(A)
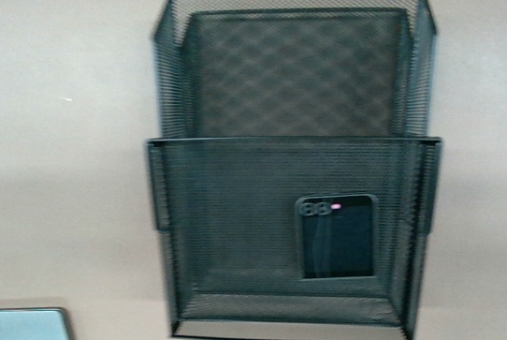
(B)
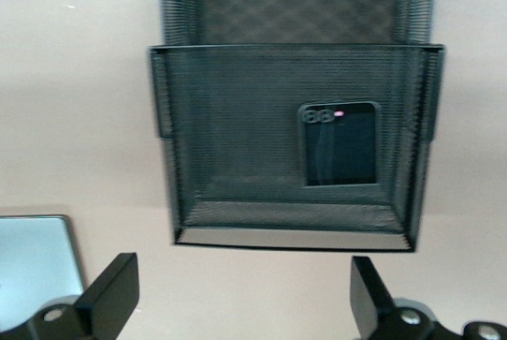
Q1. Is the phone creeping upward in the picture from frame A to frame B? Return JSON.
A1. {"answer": "yes"}

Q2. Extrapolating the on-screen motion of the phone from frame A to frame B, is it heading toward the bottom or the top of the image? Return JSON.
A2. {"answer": "the top"}

